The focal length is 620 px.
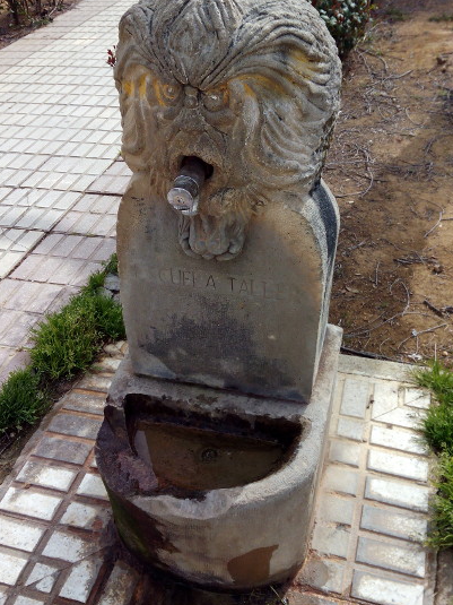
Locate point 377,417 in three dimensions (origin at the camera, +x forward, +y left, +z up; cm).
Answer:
(302, -75, -57)

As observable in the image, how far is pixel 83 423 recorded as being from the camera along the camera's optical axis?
3.10 meters

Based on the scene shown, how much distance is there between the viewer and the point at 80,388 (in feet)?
10.9

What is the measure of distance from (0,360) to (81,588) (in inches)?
62.7

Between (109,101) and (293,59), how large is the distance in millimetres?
5212

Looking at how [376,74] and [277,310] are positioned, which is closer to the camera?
[277,310]

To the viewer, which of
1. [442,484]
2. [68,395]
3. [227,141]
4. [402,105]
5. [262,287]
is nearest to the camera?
[227,141]

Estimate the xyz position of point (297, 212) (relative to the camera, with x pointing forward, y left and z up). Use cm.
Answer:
(194, -22, 28)

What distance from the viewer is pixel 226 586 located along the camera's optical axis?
2.33 metres

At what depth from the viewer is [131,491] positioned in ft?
6.94

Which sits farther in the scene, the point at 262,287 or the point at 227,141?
the point at 262,287

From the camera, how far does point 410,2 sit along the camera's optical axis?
9.00m

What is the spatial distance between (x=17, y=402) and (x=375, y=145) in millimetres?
3970

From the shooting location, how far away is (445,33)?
7770 mm

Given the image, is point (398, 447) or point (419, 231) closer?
point (398, 447)

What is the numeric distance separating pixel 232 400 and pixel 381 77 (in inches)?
216

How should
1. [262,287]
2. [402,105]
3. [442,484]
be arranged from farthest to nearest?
[402,105] > [442,484] > [262,287]

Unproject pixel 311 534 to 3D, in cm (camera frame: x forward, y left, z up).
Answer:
(256, -36, -97)

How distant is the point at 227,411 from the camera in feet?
7.92

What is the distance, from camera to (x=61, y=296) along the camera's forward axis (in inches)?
157

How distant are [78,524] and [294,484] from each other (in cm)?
108

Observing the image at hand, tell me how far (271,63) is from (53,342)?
90.2 inches

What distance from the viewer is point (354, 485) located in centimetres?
273
